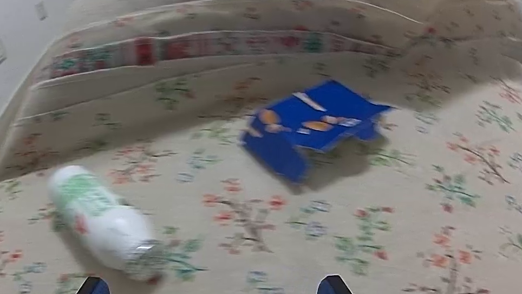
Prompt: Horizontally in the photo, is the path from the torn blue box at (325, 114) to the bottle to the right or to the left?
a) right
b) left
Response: b

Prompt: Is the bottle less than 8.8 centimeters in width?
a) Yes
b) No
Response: a

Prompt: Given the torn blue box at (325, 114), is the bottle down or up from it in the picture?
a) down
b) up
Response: a

